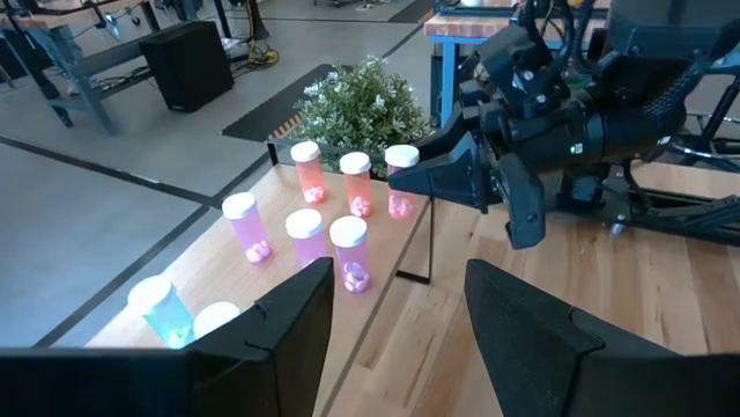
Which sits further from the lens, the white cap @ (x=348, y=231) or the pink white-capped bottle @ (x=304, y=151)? The pink white-capped bottle is further.
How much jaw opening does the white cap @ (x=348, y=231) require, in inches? Something like 1.0 in.
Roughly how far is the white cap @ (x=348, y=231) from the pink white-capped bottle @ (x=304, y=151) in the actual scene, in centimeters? Roughly 12.8 cm in a straight line.
